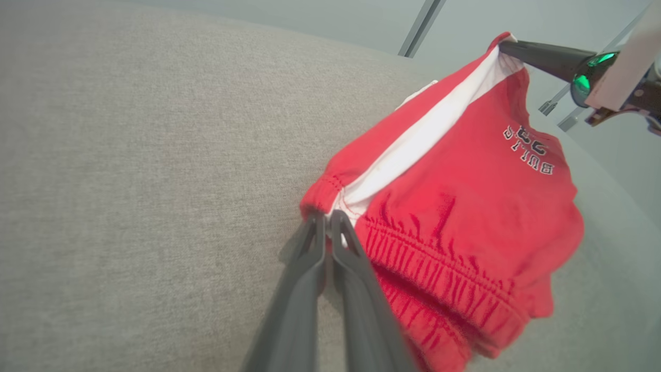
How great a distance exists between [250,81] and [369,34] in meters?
0.600

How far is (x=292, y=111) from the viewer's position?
0.664ft

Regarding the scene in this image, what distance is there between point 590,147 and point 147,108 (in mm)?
1502

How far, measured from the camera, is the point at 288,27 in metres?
0.612

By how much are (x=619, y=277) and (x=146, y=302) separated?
16.19 inches

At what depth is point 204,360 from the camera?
3.70 inches

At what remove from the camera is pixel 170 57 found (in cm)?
19.5

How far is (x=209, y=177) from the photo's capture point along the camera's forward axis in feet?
0.459

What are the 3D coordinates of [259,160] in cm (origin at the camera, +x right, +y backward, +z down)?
(-4.3, -15.9, -1.6)

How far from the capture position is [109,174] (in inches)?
4.77

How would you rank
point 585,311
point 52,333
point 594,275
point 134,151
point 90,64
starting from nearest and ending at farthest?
point 52,333
point 134,151
point 90,64
point 585,311
point 594,275

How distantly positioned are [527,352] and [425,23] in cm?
80.0

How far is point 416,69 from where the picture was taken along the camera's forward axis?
1.292ft

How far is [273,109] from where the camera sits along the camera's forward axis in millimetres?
195

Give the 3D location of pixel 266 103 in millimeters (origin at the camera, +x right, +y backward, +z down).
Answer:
(-48, -197, -62)

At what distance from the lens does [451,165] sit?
0.201 meters

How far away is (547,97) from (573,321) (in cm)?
137.8

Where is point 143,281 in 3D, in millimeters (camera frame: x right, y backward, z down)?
(-75, -101, 38)

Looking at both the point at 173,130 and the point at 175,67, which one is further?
the point at 175,67

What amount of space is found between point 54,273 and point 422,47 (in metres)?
0.898

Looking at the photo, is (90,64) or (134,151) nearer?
(134,151)

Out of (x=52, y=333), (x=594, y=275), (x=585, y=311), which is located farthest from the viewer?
(x=594, y=275)

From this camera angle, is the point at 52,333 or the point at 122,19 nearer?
the point at 52,333
